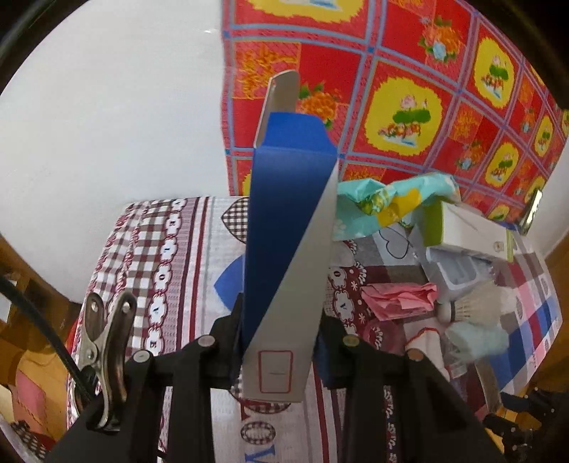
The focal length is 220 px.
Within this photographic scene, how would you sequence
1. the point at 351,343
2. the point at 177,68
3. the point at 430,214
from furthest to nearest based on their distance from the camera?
1. the point at 430,214
2. the point at 177,68
3. the point at 351,343

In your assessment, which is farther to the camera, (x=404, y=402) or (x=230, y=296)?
(x=230, y=296)

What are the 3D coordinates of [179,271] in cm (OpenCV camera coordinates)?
(-11.0, 3.1, 23.2)

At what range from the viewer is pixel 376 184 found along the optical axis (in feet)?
0.500

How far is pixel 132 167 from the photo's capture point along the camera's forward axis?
252mm

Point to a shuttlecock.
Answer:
(472,306)

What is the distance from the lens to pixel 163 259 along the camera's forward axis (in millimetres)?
240

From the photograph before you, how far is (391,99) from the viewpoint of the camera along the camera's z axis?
0.187 meters

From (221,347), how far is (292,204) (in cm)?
6.0

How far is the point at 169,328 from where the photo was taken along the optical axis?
0.193 m

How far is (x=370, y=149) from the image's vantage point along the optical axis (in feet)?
0.823

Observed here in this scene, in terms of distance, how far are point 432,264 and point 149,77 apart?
40.1 centimetres

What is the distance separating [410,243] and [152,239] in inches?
14.15

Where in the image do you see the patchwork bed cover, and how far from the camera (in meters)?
(171, 256), 0.242 meters

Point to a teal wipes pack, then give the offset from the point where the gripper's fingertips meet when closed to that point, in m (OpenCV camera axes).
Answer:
(395, 203), offset (0.095, -0.067, 0.022)

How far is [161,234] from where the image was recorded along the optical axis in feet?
0.858

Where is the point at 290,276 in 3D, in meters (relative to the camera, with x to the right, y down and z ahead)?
(0.005, 0.011, 0.074)

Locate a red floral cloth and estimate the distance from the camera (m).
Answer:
[408,88], 0.171 m

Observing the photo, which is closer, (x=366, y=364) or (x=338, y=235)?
(x=366, y=364)

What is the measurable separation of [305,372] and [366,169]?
0.913 feet

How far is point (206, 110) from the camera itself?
0.205 metres
